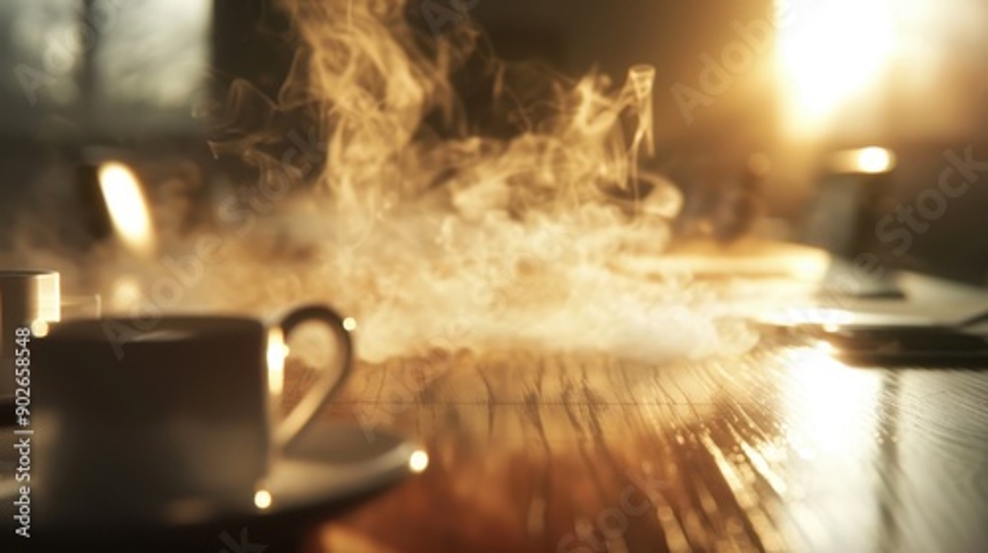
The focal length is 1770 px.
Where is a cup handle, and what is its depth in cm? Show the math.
Pixel: (327, 376)
Endpoints: (283, 447), (330, 309)
Apparent size = sqrt((330 - 283)**2 + (447 - 309)**2) = 146 px
True size ~ 5.3 cm
Depth = focal length * true size / apparent size = 1770 * 5.3 / 146 = 64.3 cm
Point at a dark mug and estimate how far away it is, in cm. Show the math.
Pixel: (166, 413)
Endpoints: (36, 449), (352, 358)
Apparent size = sqrt((352 - 36)**2 + (449 - 358)**2) = 329 px
True size ~ 10.7 cm
Depth = focal length * true size / apparent size = 1770 * 10.7 / 329 = 57.6 cm
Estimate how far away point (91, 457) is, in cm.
57.3
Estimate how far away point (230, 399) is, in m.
0.590
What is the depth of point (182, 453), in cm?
57.6
